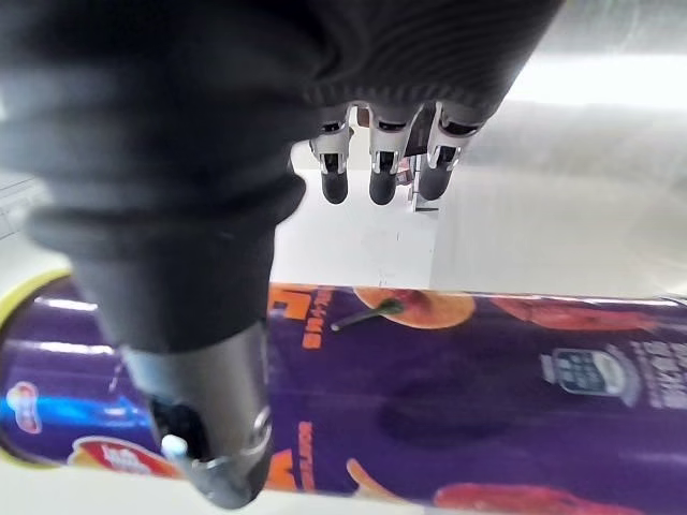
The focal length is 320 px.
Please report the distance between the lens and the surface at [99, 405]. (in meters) 0.100 meters
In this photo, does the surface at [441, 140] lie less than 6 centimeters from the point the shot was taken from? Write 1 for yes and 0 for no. 0
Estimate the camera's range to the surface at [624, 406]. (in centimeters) 9.0 centimeters
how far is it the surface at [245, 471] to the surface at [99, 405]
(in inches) 2.2 inches
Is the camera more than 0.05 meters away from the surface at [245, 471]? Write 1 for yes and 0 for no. 1
